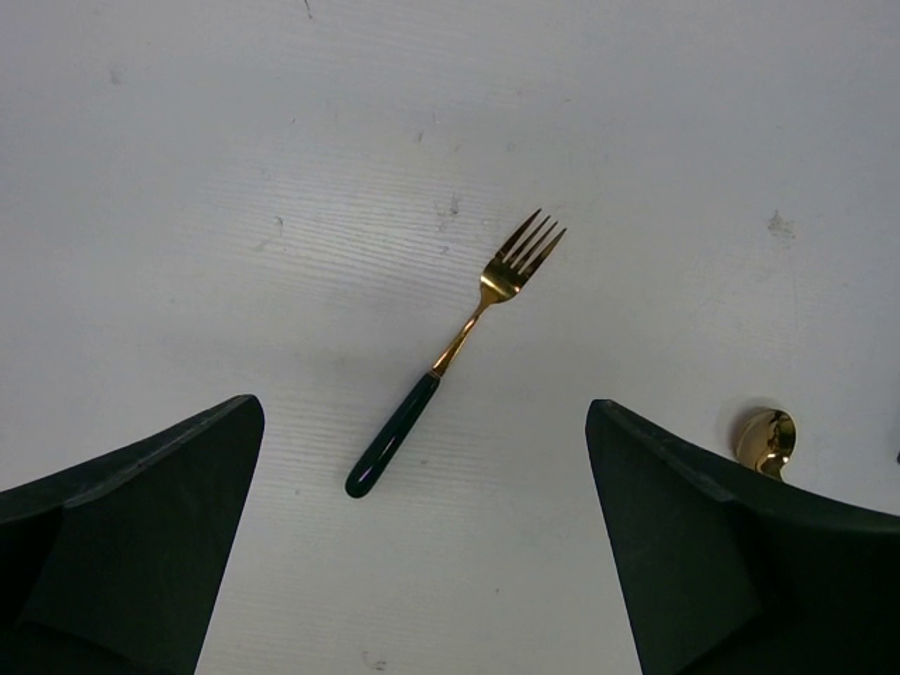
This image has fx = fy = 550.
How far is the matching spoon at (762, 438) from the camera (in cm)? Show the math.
Real size ≈ 3.5 cm
Opposite edges: (738, 430), (792, 450)
Size in pixels = √((792 − 738)² + (450 − 430)²) = 58 px
Distance = focal length × real size / size in pixels = 550 × 3.5 / 58 = 33.2 cm
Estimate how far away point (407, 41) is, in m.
0.29
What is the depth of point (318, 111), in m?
0.29
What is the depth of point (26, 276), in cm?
28.9
